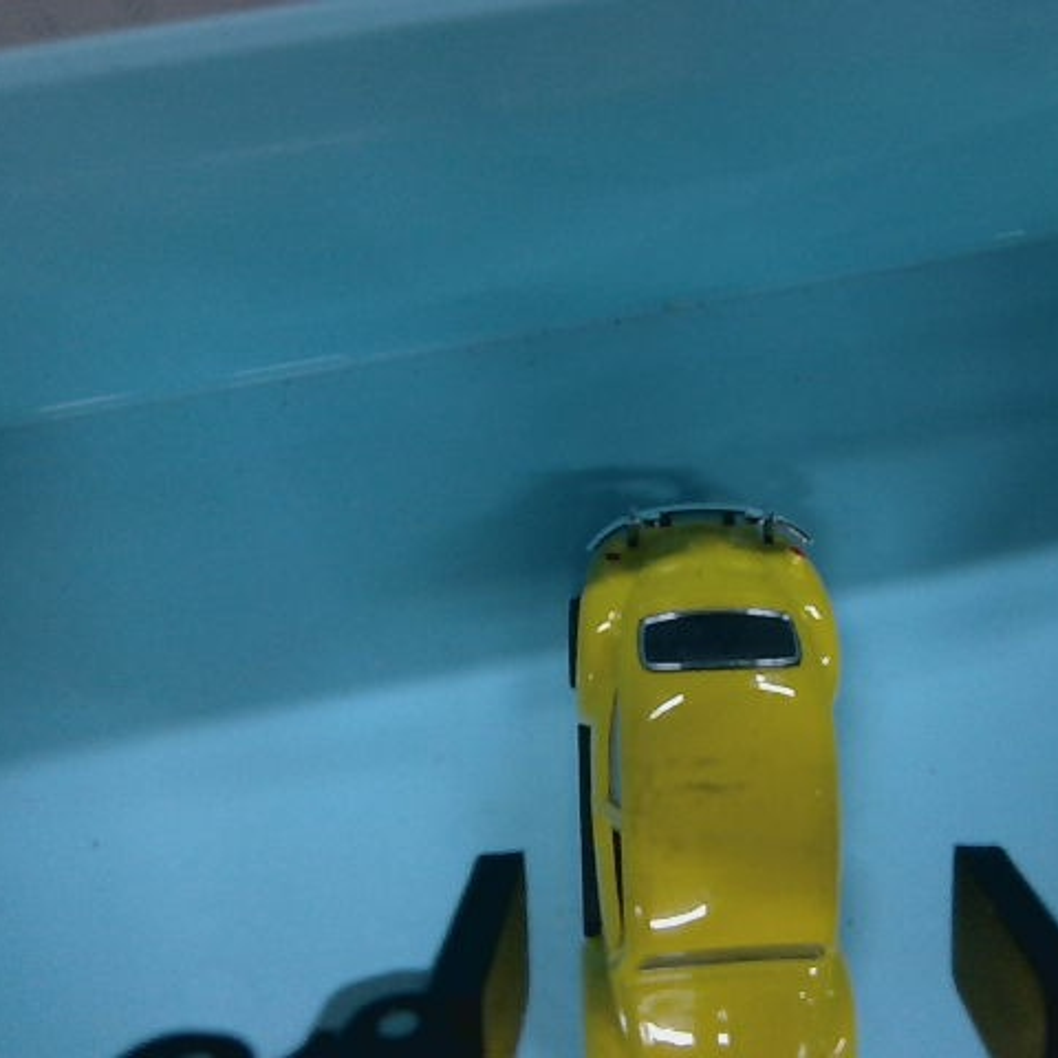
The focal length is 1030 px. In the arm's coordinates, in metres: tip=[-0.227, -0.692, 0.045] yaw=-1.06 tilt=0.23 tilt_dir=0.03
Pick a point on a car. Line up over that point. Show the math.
Car: pixel (704, 633)
Going straight down, the gripper lands at: (732, 891)
Gap right in the picture: about -0.003 m
Gap up in the picture: about 0.042 m
Picture right, in the arm's axes = (cos(yaw), sin(yaw)) = (cos(-1.06), sin(-1.06)) = (0.489, -0.872)
Picture up, in the arm's axes = (-sin(yaw), cos(yaw)) = (0.872, 0.489)
Move = gap right * picture right + gap up * picture up = -0.003 * (0.489, -0.872) + 0.042 * (0.872, 0.489) = (0.035, 0.023) m
New position = tip + move = (-0.227, -0.692) + (0.035, 0.023) = (-0.192, -0.669) m
Distance to move = sqrt(0.035^2 + 0.023^2) = 0.042 m
Lined up before the move (within 0.02 m)? 0.042 >= 0.02, so no
